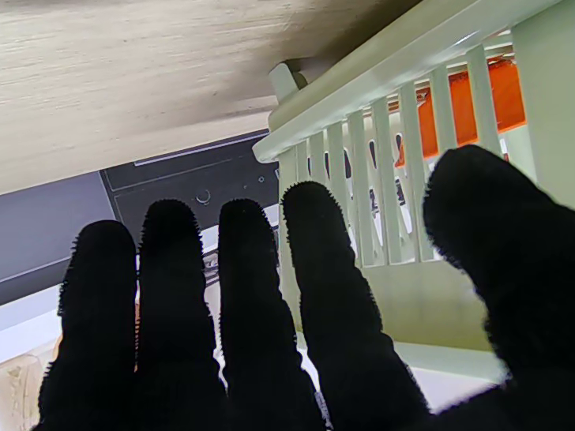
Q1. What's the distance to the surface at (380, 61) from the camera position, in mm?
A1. It's about 220 mm away.

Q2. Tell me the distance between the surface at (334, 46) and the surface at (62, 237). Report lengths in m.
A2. About 0.351 m.

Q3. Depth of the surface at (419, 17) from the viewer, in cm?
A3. Approximately 20.4 cm.

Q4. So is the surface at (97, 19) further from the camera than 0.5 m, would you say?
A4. No.

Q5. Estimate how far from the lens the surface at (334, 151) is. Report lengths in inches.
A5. Somewhere near 10.5 in.

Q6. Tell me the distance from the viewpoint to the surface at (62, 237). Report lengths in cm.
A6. I'd estimate 46.2 cm.

